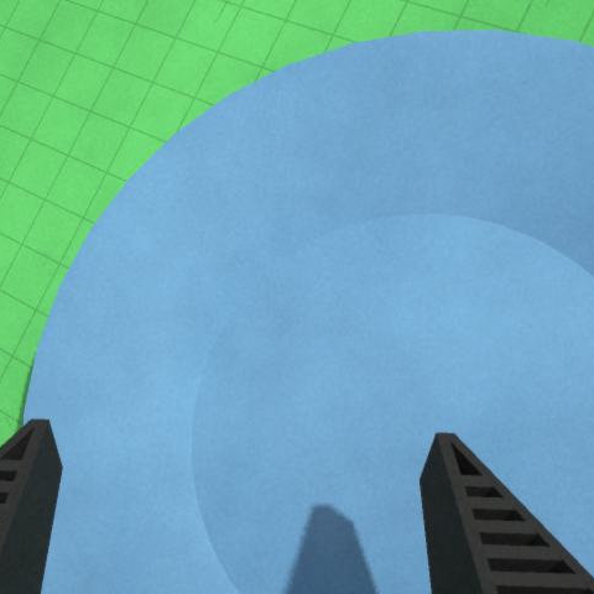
**Question:** Hey, is the plate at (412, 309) within 0.1m of your fingertips right now? Reply YES or NO.
**Answer:** YES.

**Question:** Does the point at (201, 401) sit on the left-hand side of the gripper in this picture? Reply YES or NO.
**Answer:** YES.

**Question:** Is the robot's tool lined up with the point at (503, 6), allowing 0.036m of error? Reply YES or NO.
**Answer:** NO.

**Question:** Distance, please: fingertips to the point at (280, 416).
**Answer:** Looks like 0.044m.

